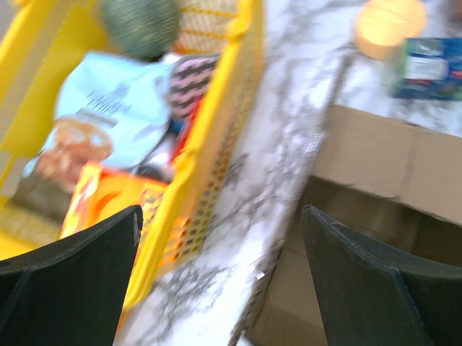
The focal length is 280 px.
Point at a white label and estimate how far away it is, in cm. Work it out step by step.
Position in the image: (419, 68)
Edges: (425, 79), (426, 58)
Apparent span = √((426 − 425)² + (79 − 58)²) = 21 px
Physical span ≈ 3.2 cm
Distance from the camera = focal length × physical span ÷ apparent span = 280 × 3.2 ÷ 21 = 42.7 cm
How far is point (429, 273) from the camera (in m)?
0.061
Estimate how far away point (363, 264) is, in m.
0.080
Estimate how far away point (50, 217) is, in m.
0.386
